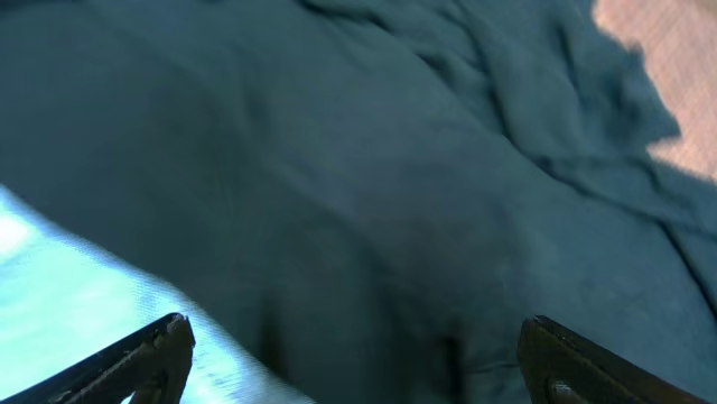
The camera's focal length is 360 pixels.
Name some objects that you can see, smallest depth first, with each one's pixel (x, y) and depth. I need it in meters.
- light blue cloth: [64, 299], 0.163 m
- dark green cloth: [374, 199], 0.172 m

